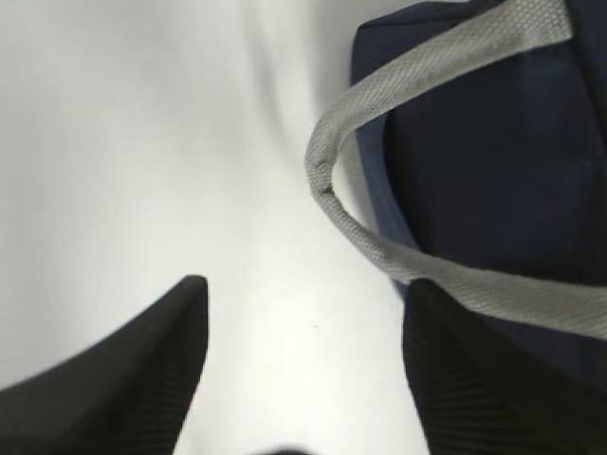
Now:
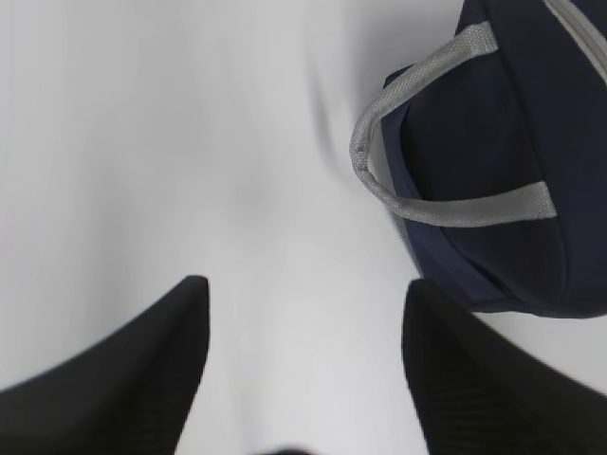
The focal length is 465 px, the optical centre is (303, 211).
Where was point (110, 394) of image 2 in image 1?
on the gripper
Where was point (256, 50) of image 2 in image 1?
out of view
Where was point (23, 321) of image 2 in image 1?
out of view
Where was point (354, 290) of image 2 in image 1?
[309, 324]
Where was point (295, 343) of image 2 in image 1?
[235, 395]
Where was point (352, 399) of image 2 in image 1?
out of view
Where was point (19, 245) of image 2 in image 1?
out of view
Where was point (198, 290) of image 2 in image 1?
on the gripper
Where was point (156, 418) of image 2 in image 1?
on the gripper
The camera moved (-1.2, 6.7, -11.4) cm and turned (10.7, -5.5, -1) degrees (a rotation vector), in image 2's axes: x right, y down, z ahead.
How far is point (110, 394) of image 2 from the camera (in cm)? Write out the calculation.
In image 1: it moves with the camera, so can't triangulate
Depth ≈ 6.5 cm
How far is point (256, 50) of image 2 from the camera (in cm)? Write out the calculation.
In image 1: out of view, so can't triangulate
Depth ≈ 43.9 cm
